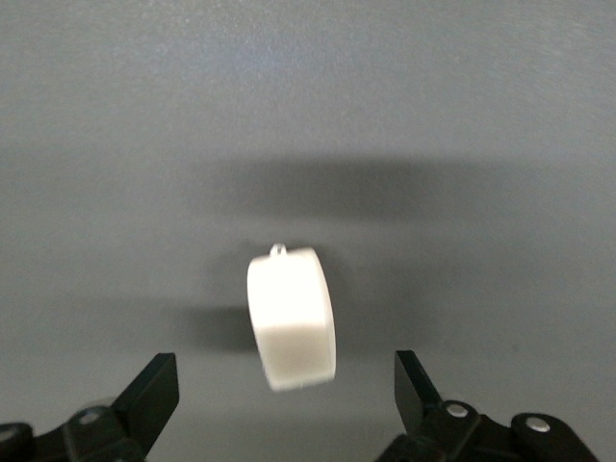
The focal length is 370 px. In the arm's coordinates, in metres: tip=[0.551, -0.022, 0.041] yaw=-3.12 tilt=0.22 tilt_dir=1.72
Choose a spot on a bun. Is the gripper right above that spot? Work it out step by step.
Bun: at (291, 318)
Going straight down, the gripper lands at: (287, 367)
Error right in the picture ≈ 0.003 m
Error up in the picture ≈ 0.024 m
Picture right, in the arm's axes = (cos(yaw), sin(yaw)) = (cos(-3.12), sin(-3.12)) = (-1.000, -0.022)
Picture up, in the arm's axes = (-sin(yaw), cos(yaw)) = (0.022, -1.000)
Move = error right × picture right + error up × picture up = 0.003 × (-1.000, -0.022) + 0.024 × (0.022, -1.000) = (-0.002, -0.024) m
New position = tip + move = (0.551, -0.022) + (-0.002, -0.024) = (0.549, -0.046) m
Length of the move = √((-0.002)² + (-0.024)²) = 0.024 m
Lined up (within 0.02 m)? 0.024 ≥ 0.02, so no
